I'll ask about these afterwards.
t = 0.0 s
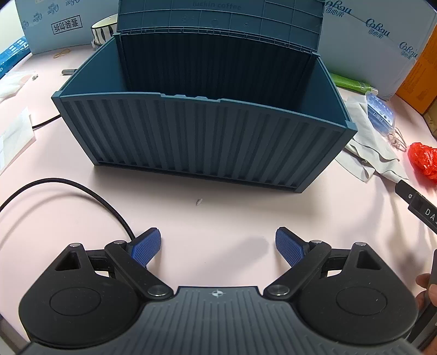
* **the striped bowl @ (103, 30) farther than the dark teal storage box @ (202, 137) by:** 58 mm
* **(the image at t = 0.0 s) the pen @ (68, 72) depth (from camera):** 256 mm
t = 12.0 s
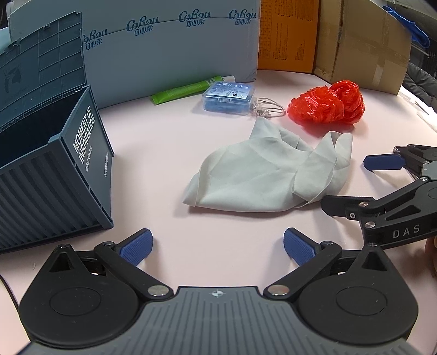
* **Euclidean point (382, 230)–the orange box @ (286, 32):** 501 mm
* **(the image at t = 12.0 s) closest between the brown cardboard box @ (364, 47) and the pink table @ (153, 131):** the pink table
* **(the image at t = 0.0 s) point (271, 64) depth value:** 175 mm
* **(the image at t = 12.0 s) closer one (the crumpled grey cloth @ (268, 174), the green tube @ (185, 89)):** the crumpled grey cloth
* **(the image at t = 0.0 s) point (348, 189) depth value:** 194 mm
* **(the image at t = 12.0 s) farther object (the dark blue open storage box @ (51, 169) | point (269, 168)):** point (269, 168)
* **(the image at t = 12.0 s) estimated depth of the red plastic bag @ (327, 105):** 221 mm
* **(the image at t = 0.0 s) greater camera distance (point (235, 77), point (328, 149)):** point (235, 77)
